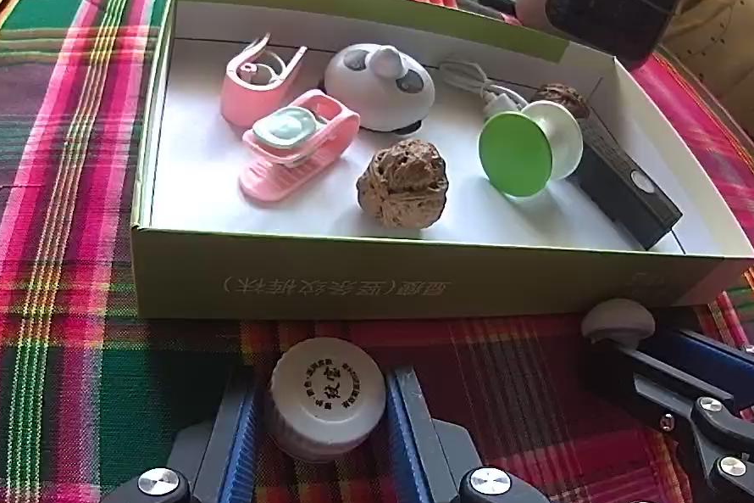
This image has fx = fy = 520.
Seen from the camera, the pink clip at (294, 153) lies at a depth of 15.3 centimetres.
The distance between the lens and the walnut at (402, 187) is 15.0 centimetres.
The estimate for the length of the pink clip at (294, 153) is 4.5 centimetres.
